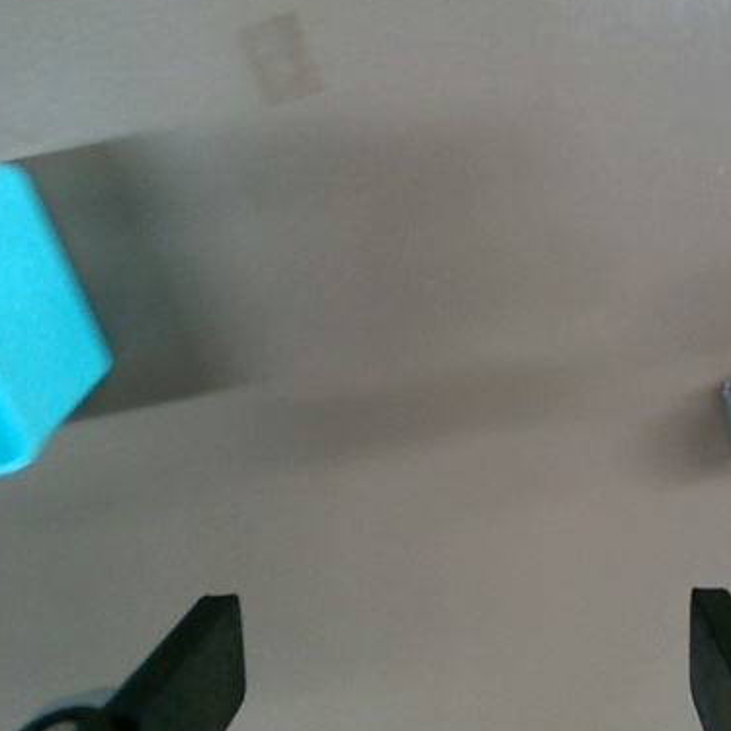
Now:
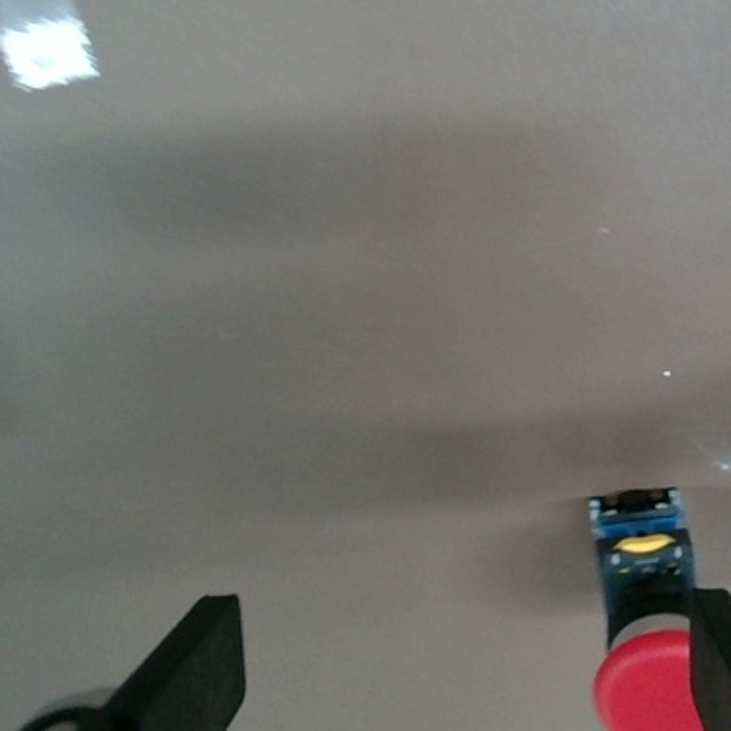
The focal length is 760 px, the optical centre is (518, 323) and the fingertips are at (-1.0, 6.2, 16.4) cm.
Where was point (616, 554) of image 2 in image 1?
out of view
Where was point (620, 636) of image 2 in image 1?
out of view
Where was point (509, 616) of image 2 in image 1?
[662, 487]
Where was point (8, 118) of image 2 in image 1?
[258, 132]
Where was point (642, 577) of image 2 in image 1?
out of view
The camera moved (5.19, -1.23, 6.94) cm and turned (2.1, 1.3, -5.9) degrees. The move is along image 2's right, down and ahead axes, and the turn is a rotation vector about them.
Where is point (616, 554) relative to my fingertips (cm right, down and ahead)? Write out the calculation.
Same point in image 1: out of view, so can't triangulate
Depth by eye ≈ 21.9 cm
Right of the camera = (x − centre x) × depth ÷ focal length = (616 − 518) × 21.9 ÷ 760 = 2.8 cm
Down from the camera = (y − centre y) × depth ÷ focal length = (554 − 323) × 21.9 ÷ 760 = 6.7 cm
From the fingertips = (right, down, depth) − fingertips = (2.8, 6.7, 21.9) − (-1.0, 6.2, 16.4) = (3.8, 0.5, 5.5) cm
Is that point where the fingertips would close? no
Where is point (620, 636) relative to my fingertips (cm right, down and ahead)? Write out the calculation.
Same point in image 1: out of view, so can't triangulate
Depth by eye ≈ 19.8 cm
Right of the camera = (x − centre x) × depth ÷ focal length = (620 − 518) × 19.8 ÷ 760 = 2.7 cm
Down from the camera = (y − centre y) × depth ÷ focal length = (636 − 323) × 19.8 ÷ 760 = 8.2 cm
From the fingertips = (right, down, depth) − fingertips = (2.7, 8.2, 19.8) − (-1.0, 6.2, 16.4) = (3.7, 2.0, 3.4) cm
Is that point where the fingertips would close? no
